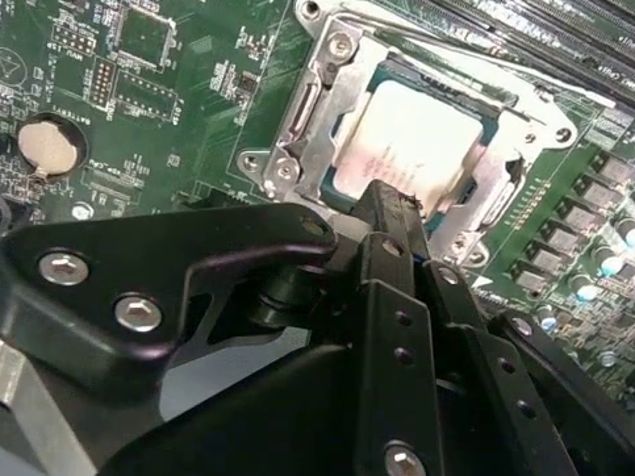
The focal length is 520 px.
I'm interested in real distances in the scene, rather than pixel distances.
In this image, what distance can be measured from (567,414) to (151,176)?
0.518 ft

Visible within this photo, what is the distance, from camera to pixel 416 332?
9.0 centimetres

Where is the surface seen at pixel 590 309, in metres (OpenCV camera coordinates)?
(0.117, 0.031, 0.214)

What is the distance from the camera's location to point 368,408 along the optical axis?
0.224ft

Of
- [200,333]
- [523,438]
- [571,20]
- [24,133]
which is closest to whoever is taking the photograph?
[523,438]

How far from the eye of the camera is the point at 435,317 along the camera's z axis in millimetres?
108

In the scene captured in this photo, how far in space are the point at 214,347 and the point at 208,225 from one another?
0.025m

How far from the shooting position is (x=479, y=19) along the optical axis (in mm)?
157

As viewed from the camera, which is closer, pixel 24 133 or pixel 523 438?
pixel 523 438

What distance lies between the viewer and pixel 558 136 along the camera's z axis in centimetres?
17.6

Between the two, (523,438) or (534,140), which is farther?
(534,140)

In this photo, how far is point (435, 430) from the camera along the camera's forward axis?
7.0 centimetres

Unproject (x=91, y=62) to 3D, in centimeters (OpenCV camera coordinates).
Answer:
(-7.4, -5.8, 17.6)

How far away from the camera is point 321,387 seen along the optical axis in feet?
0.258

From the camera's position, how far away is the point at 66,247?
0.076 m

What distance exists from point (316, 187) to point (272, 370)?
0.372ft

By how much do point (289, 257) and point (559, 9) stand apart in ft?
0.391

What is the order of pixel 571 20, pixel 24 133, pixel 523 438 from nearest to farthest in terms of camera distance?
pixel 523 438 < pixel 571 20 < pixel 24 133

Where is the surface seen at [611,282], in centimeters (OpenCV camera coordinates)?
(12.1, 1.8, 20.6)

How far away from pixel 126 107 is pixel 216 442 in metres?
0.148

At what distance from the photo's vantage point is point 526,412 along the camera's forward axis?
83 mm

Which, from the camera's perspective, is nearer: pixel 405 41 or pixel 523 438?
pixel 523 438

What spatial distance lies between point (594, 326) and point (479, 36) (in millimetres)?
137
